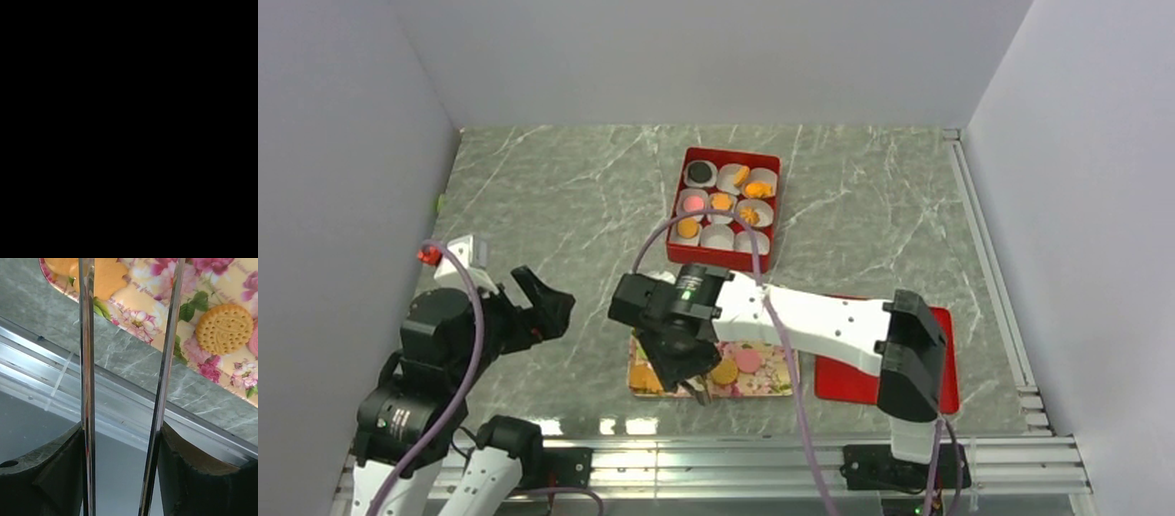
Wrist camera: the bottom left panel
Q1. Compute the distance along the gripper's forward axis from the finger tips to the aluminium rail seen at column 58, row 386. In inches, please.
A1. That'd be 4.0 in.

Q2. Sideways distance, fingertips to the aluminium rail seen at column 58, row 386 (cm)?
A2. Probably 8.4 cm to the left.

